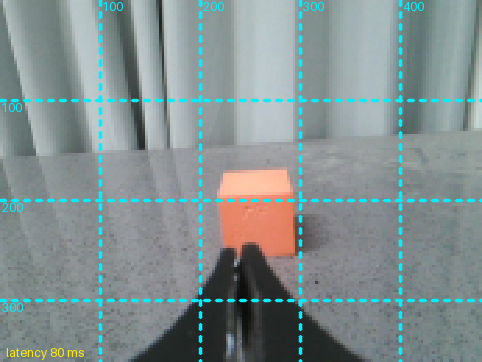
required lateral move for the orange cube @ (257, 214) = right
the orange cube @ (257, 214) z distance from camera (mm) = 305
